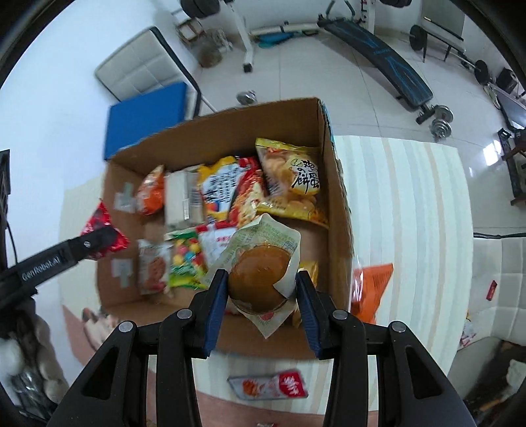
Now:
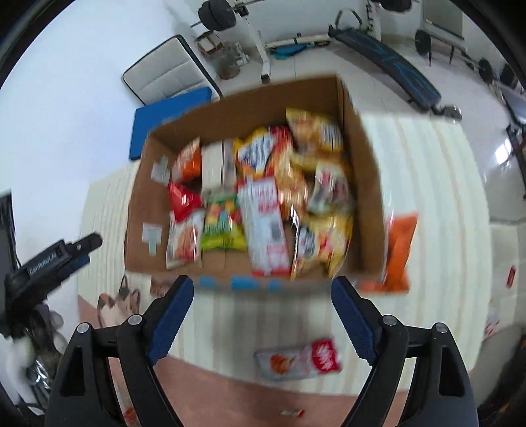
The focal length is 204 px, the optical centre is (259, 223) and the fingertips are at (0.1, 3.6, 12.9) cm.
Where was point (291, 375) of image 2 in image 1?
[262, 397]
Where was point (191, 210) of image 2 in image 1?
[158, 242]
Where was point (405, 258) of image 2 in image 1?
[376, 308]
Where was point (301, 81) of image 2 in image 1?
[276, 103]
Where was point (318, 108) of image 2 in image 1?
[293, 135]
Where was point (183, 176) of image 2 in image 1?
[147, 207]
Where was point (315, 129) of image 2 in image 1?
[287, 165]
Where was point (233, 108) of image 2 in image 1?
[199, 132]
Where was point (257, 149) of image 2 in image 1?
[223, 184]
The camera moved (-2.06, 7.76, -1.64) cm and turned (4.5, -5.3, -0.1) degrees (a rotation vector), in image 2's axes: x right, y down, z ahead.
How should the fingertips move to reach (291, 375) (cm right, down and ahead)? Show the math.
Match in image 1: (262, 397)
Lens distortion: too large to triangulate
Depth: about 22.7 cm
Right of the camera: about 4.5 cm
Down from the camera: about 21.6 cm
Offset = (right, down, depth) - fingertips = (4.5, 21.6, 22.7) - (0.1, 3.6, 12.9) = (4.4, 18.0, 9.8) cm
Between the fingers? no
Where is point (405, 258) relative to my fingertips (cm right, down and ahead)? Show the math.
Match in image 1: (376, 308)
Lens distortion: too large to triangulate
Depth: about 20.4 cm
Right of the camera: about 18.2 cm
Down from the camera: about 4.3 cm
Offset = (right, down, depth) - fingertips = (18.2, 4.3, 20.4) - (0.1, 3.6, 12.9) = (18.1, 0.7, 7.5) cm
Between the fingers? no
